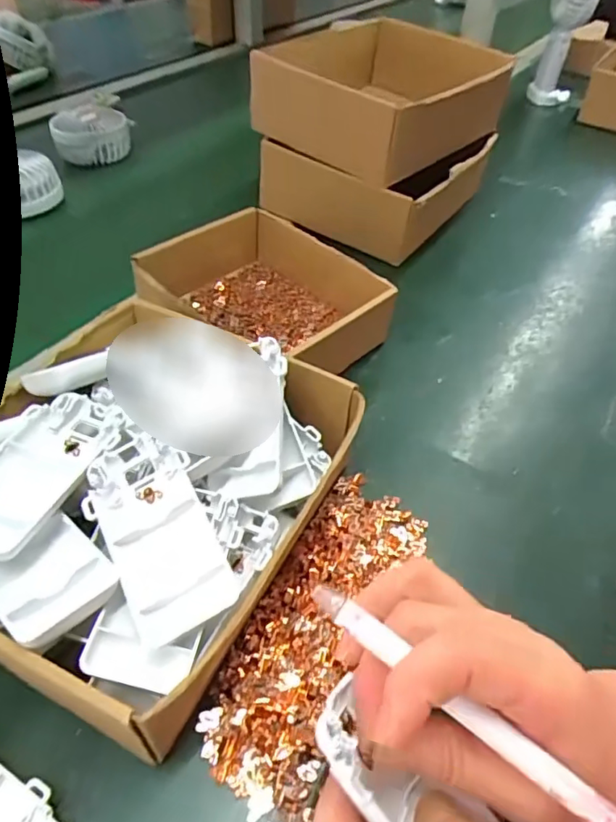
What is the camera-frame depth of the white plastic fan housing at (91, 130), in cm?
68.1
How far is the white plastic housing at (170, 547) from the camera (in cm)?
25.3
